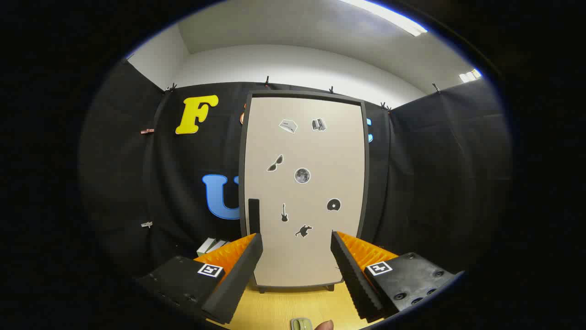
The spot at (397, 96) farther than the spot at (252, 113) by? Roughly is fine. 0.88 meters
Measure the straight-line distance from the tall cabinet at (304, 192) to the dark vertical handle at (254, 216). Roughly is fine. 0.15 meters
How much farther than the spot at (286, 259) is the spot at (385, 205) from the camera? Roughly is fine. 0.69 meters
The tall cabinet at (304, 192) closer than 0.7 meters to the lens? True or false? true
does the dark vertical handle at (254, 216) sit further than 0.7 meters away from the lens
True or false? false
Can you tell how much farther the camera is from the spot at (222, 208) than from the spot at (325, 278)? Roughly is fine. 0.39 meters
